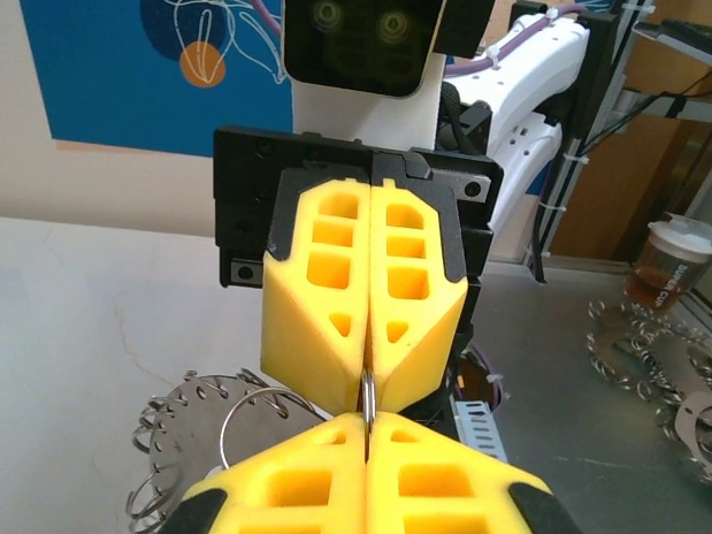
(1) Find out if the cup seen at 666,265 is farther than 100 centimeters from the camera
Solution: No.
(2) Depth estimate for the spot at 75,398, please. Measure in cm. Answer in a sentence.
Solution: Its depth is about 45.7 centimeters.
(3) From this vantage point, how far off is the spot at 697,182? Measure in cm. Tell me briefly.
Solution: 97.3 centimeters or so.
(4) Estimate the distance from the camera to the spot at 59,28. Measure in cm. Tell me briefly.
Solution: Close to 60.5 centimeters.
(5) Checking: how far is the spot at 628,313 from my camera right now? Measure in cm. Answer in a sentence.
Solution: The spot at 628,313 sits about 70.0 centimeters away.
(6) Between the spot at 358,503 and the spot at 304,83, what's closest to the camera? Tell me briefly.
Solution: Looks like the spot at 358,503.
(7) In this picture, how far from the camera is the spot at 196,113? Measure in cm. Tell me briefly.
Solution: Looks like 66.6 centimeters.
